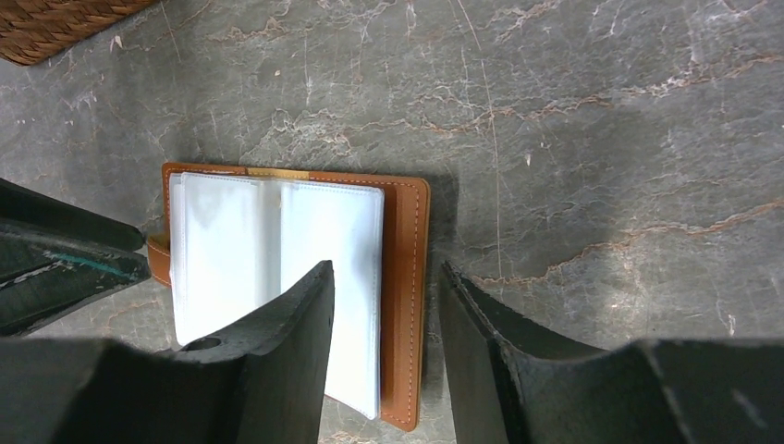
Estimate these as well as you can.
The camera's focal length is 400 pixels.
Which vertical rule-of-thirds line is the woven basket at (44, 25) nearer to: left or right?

left

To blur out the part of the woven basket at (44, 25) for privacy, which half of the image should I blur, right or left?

left

